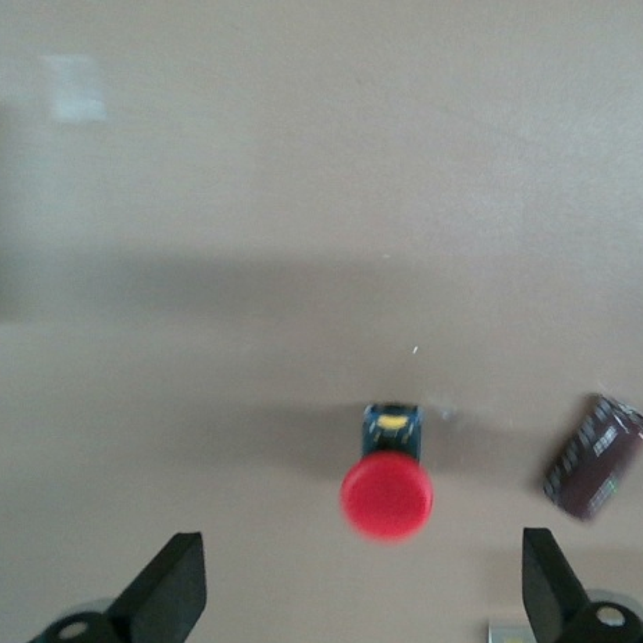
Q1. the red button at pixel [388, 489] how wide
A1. 3.9 cm

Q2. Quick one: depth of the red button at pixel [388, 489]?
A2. 22.7 cm

